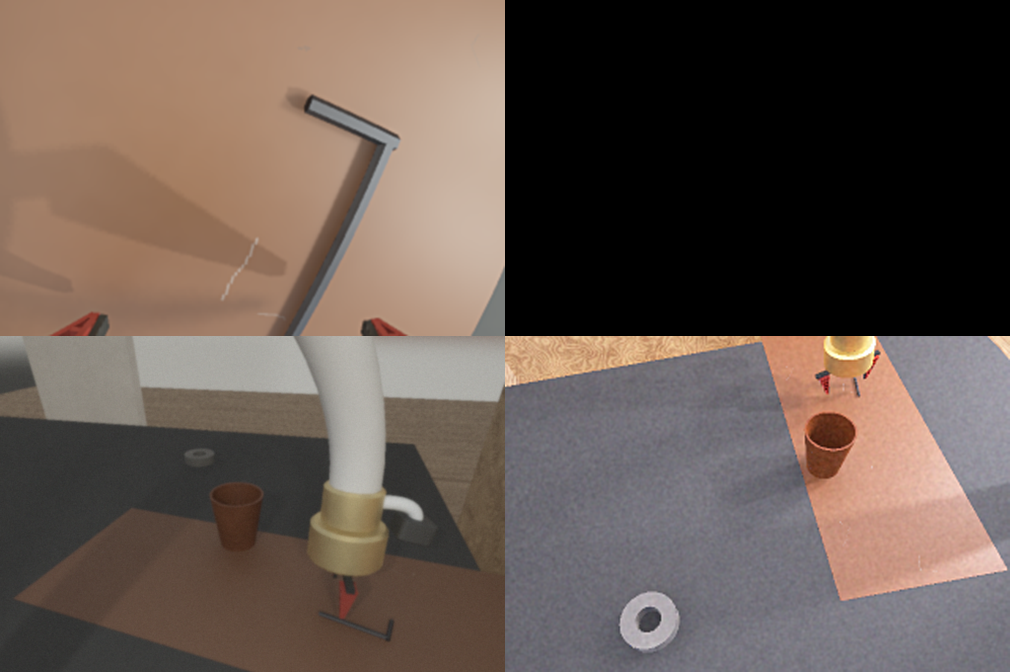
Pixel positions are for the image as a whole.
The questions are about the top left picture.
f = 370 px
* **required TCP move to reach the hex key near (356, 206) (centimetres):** right 3.5; up 3.0; forward 1.5
